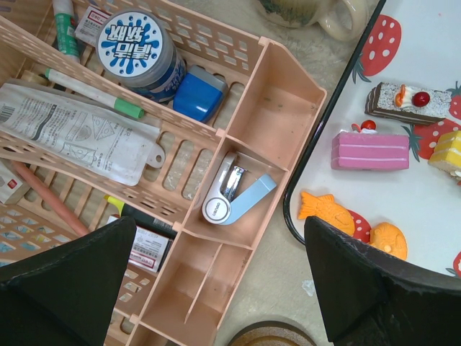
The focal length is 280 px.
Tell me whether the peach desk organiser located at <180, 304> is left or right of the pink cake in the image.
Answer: left
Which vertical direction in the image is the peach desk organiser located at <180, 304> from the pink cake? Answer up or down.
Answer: down
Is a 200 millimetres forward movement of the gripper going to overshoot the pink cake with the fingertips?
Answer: Yes.
